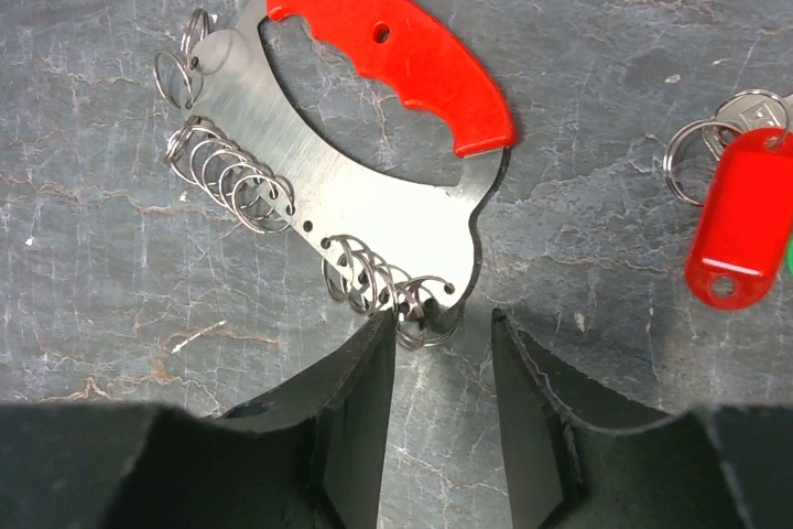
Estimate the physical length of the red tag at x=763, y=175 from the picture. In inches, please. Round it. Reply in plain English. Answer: I'd put the red tag at x=763, y=175 at 2 inches.
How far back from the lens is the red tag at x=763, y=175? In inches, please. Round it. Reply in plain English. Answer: Maybe 5 inches.
